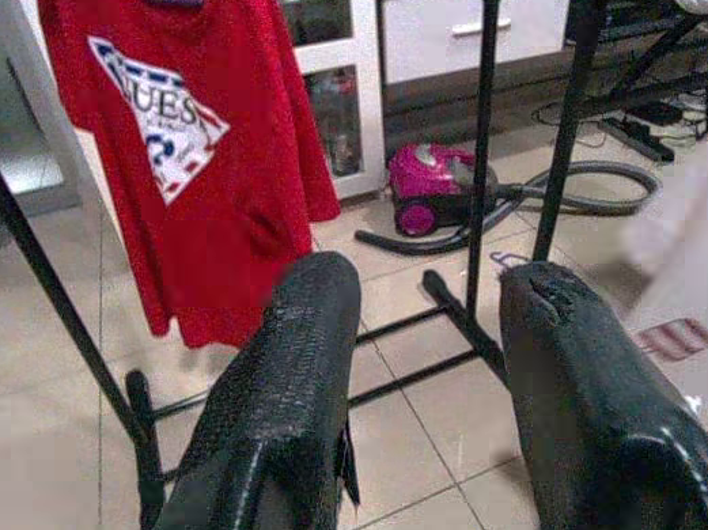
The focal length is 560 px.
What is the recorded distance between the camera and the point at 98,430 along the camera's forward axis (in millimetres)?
1053

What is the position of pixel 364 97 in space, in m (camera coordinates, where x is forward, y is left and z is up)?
(1.331, -0.027, 0.411)

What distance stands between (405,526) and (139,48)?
77.7 cm

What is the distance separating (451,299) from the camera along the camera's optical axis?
1.181 meters

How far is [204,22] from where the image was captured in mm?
575

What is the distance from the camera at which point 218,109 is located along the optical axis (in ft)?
2.087

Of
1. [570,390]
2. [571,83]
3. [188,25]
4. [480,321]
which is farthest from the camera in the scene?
[480,321]

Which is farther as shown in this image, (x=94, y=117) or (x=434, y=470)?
(x=434, y=470)

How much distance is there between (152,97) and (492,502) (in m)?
0.777

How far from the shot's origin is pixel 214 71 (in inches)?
23.89

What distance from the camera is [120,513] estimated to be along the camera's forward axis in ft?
3.050

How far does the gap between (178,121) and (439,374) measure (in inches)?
26.47

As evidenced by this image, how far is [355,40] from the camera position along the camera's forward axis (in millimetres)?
1244

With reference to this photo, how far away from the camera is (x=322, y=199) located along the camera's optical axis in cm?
69.5

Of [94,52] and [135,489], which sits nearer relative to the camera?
[94,52]

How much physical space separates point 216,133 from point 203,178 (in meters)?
0.078

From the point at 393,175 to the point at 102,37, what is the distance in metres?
0.851

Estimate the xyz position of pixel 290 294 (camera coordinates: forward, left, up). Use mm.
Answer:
(79, 9, -4)

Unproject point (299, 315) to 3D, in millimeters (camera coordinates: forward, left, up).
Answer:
(74, 7, -7)

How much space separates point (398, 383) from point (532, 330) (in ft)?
3.297

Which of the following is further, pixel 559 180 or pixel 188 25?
pixel 559 180

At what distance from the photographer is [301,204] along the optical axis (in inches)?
26.04

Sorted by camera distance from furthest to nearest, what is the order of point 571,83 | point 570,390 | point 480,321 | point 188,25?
1. point 480,321
2. point 571,83
3. point 188,25
4. point 570,390
